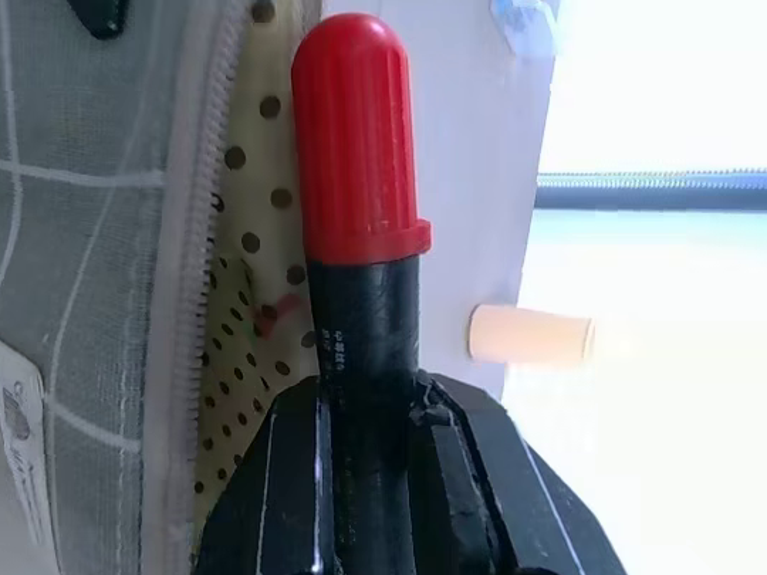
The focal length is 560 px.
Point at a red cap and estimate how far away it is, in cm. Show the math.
Pixel: (351, 215)
Endpoints: (297, 144), (412, 134)
Span in pixels = √((412 - 297)² + (144 - 134)²) = 115 px
Real span ≈ 1.7 cm
Distance = focal length × real span / span in pixels = 560 × 1.7 / 115 = 8.3 cm
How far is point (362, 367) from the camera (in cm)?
8.7
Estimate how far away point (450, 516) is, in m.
0.062
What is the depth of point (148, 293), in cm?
8.6
